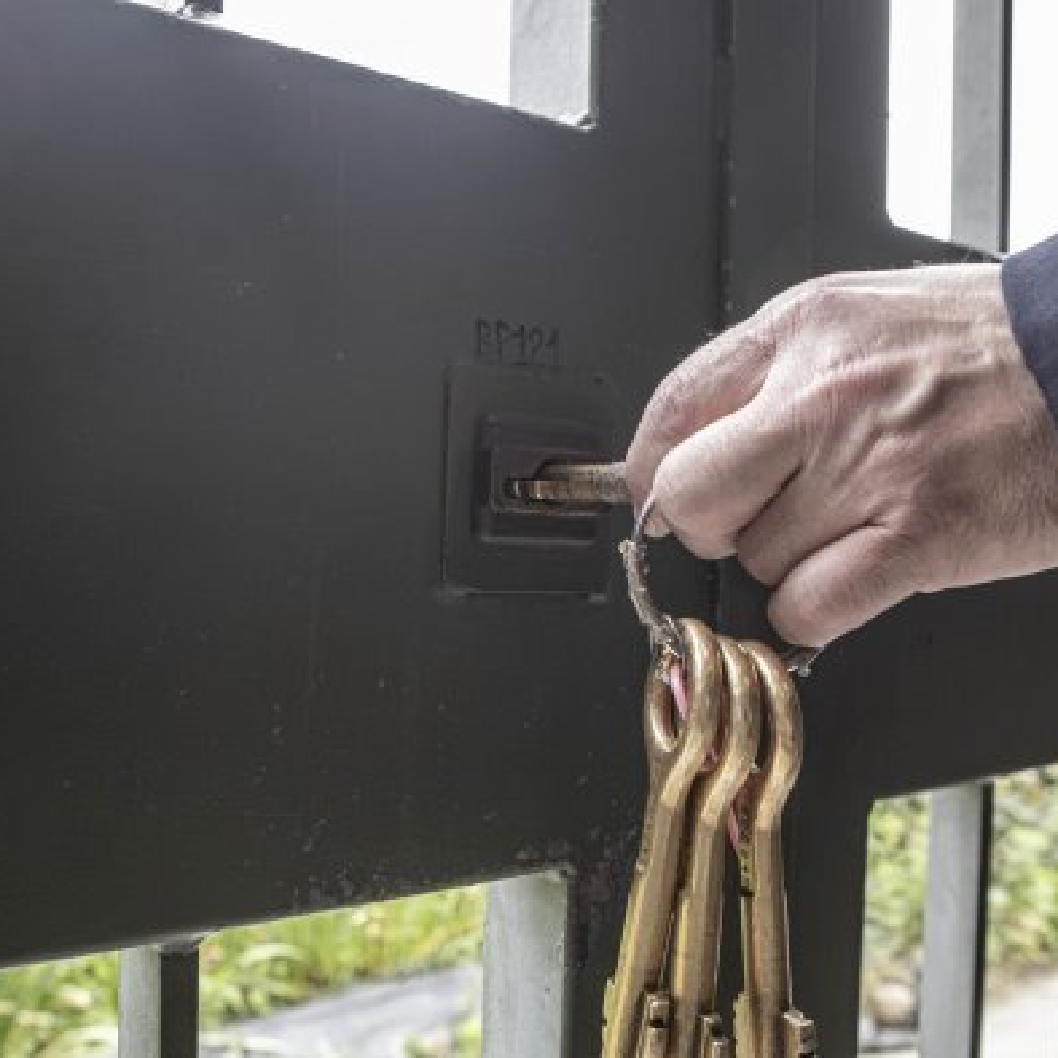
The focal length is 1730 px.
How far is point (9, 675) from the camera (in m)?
0.323
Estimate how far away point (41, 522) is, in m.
0.326
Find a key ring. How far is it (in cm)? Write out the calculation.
Pixel: (667, 624)
Edge pixels: (618, 549), (806, 675)
Apparent span = √((806 − 618)² + (675 − 549)²) = 226 px
True span ≈ 4.7 cm
Depth = focal length × true span / apparent span = 1730 × 4.7 / 226 = 36.0 cm
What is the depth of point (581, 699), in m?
0.422
